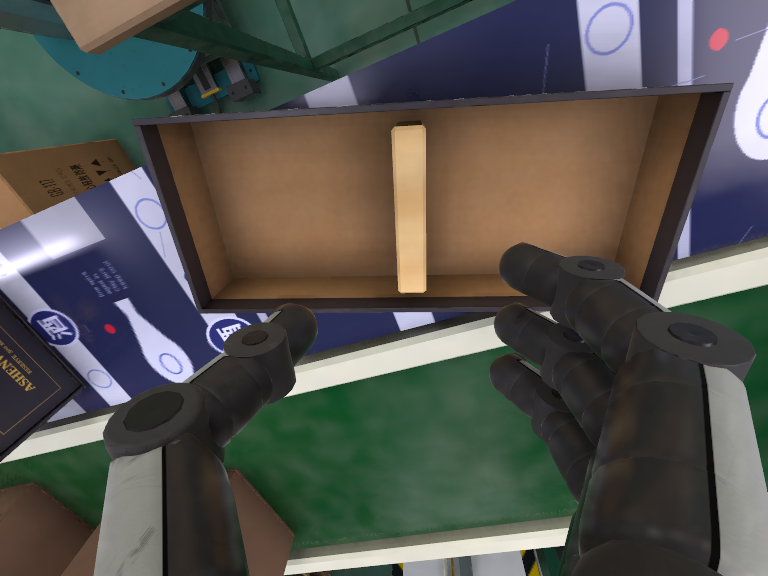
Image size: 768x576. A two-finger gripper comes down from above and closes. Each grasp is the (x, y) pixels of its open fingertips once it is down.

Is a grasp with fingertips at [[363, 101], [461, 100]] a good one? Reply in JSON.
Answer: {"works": false, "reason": "off_balance"}

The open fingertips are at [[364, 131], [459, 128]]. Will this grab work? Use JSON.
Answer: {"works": false, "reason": "off_balance"}

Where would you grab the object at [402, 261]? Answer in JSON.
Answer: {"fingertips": [[381, 207], [440, 205]]}

